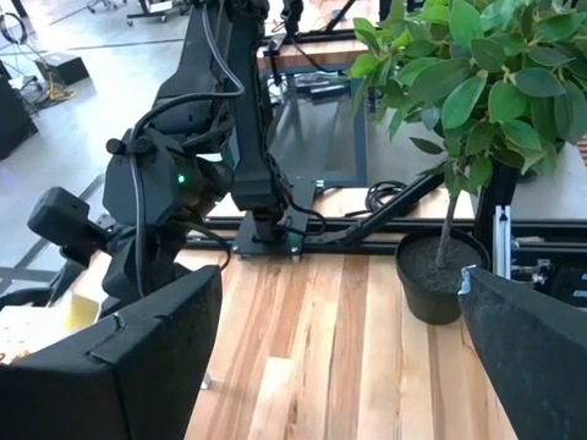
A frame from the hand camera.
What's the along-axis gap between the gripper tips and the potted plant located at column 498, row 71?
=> 22.1 centimeters
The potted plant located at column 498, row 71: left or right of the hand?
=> right
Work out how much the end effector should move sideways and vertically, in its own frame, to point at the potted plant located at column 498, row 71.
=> 13.3 centimeters right; 6.2 centimeters up
